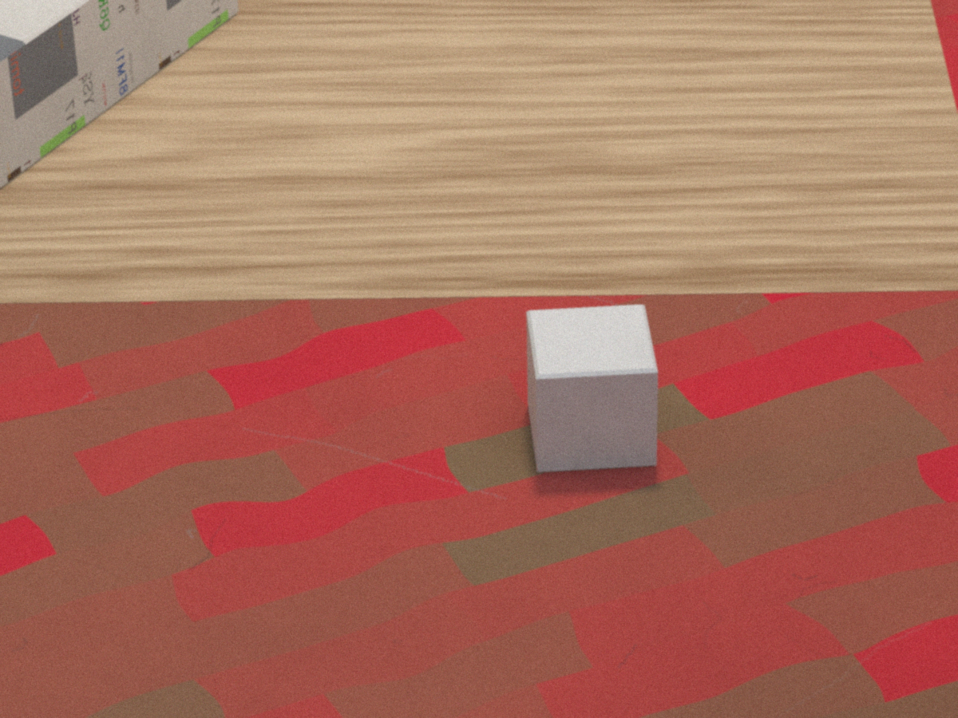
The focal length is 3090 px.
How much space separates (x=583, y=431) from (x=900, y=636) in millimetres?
92

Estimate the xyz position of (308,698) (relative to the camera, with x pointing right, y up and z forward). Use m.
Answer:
(-0.036, -0.073, 0.660)

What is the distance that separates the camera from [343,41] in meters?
0.899

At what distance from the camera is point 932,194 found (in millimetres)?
823

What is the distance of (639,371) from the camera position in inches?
27.93

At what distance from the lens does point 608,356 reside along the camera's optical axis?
714 millimetres

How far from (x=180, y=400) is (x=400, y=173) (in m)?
0.117

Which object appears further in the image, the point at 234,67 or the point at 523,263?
the point at 234,67

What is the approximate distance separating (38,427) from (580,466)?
132 millimetres

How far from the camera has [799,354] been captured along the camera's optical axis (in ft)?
2.501

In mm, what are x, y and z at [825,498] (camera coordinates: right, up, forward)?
(80, -32, 714)

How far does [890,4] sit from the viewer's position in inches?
35.87

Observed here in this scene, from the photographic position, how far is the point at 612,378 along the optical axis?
2.328 feet

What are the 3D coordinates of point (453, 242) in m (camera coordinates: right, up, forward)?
(-0.007, 0.030, 0.808)

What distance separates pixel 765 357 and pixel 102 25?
21.8 cm

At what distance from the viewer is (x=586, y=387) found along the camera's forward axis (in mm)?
710

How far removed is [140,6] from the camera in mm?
868

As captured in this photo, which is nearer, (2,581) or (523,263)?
(2,581)

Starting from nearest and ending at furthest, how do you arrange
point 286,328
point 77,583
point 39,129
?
point 77,583
point 286,328
point 39,129

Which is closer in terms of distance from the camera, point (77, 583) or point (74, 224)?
point (77, 583)

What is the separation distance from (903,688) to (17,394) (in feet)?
0.766

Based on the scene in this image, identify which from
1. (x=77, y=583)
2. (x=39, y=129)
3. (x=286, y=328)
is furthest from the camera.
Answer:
(x=39, y=129)

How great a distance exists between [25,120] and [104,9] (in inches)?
1.63
